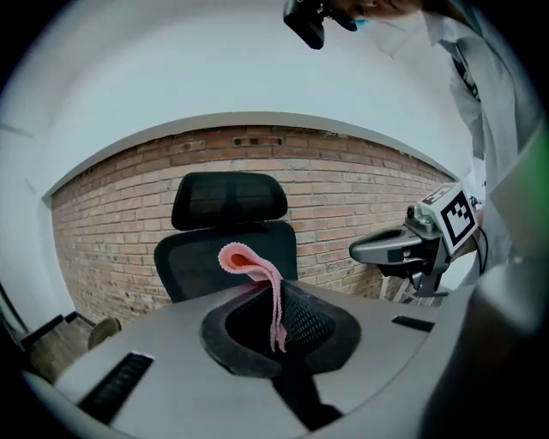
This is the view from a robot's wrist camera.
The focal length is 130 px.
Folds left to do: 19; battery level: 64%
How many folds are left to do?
19 folds
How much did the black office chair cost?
Can't tell from the photo.
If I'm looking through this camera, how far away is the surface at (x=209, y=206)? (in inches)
Around 14.3 inches.
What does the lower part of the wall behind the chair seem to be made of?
It seems to be made of brick.
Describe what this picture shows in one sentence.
A gripper holds a folded pink cloth over a pale table, with a black office chair and a brick wall behind it and a person holding another device on the right.
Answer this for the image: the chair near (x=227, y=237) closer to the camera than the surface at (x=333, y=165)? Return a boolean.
true
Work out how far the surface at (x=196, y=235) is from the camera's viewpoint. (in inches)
Its depth is about 15.8 inches.
